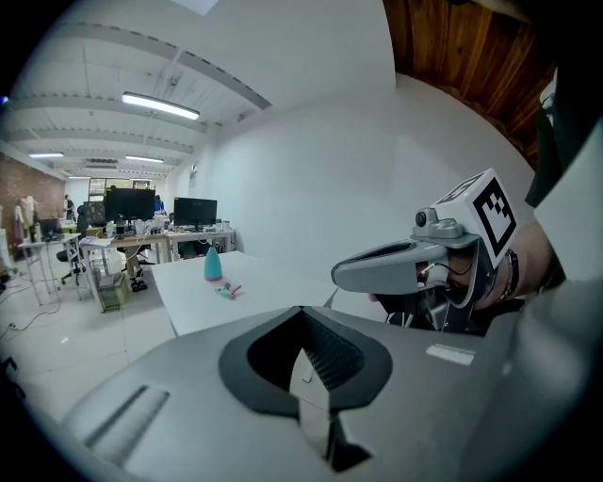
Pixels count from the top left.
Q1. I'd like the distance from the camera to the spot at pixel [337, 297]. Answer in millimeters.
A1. 1361mm

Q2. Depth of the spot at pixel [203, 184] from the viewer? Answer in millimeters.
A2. 2272mm

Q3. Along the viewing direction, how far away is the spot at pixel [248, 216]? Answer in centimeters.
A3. 187.8cm

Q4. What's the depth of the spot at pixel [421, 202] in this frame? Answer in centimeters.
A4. 91.7cm

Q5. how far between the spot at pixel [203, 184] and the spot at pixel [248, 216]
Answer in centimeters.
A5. 135.3cm

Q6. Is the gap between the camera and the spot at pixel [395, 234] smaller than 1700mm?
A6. yep

